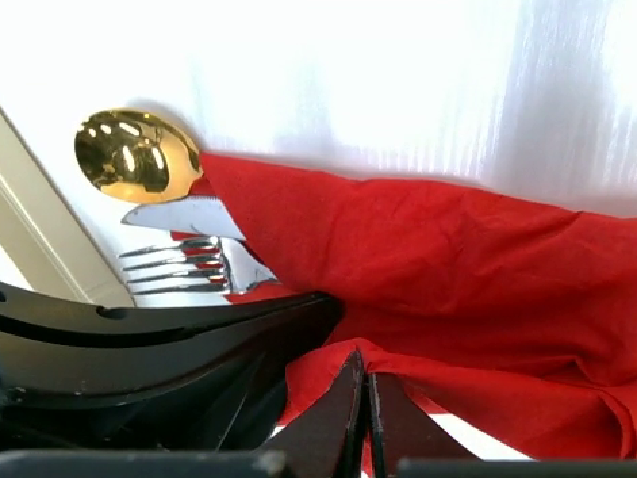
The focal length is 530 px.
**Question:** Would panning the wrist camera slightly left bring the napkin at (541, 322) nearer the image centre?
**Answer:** no

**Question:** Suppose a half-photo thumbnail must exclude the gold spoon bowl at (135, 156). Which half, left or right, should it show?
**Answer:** right

